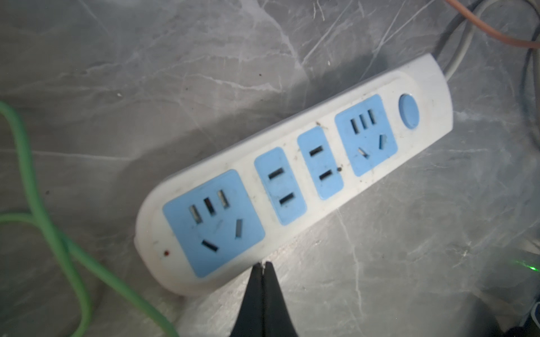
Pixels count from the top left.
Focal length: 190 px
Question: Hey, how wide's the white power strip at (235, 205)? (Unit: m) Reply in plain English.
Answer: Around 0.052 metres across.

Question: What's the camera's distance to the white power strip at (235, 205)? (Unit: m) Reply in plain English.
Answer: It's 0.085 metres away.

